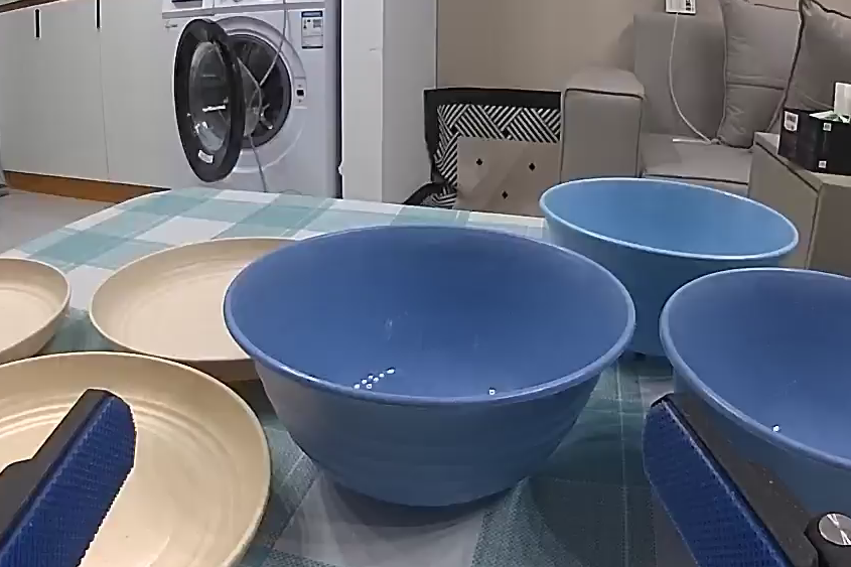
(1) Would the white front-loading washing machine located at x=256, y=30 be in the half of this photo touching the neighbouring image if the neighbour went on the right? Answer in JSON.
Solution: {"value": "no"}
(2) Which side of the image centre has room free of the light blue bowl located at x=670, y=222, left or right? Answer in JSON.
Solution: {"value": "left"}
